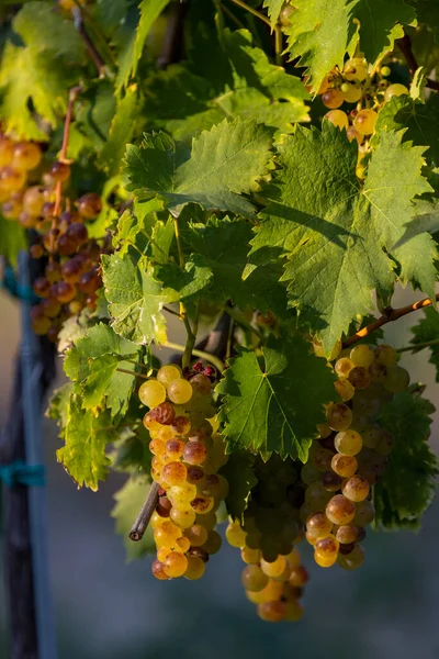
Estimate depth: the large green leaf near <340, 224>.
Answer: approximately 1011mm
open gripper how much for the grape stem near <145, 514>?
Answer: approximately 8mm
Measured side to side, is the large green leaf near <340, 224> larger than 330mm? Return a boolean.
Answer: false
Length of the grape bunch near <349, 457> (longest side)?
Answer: approximately 166mm
